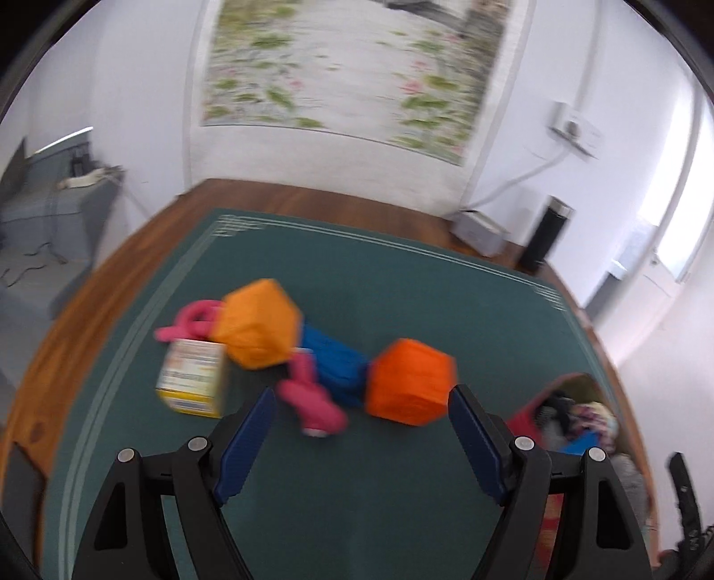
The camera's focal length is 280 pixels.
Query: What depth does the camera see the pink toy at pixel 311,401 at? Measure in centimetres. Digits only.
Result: 18.9
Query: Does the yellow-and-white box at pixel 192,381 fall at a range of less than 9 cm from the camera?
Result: no
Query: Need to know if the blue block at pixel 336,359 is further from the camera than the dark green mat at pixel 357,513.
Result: yes
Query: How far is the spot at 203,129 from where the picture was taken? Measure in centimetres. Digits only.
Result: 47.8
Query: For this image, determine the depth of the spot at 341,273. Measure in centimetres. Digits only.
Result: 38.0
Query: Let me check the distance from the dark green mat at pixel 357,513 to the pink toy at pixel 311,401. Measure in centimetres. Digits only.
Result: 9.8
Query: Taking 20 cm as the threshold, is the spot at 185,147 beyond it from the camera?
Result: yes
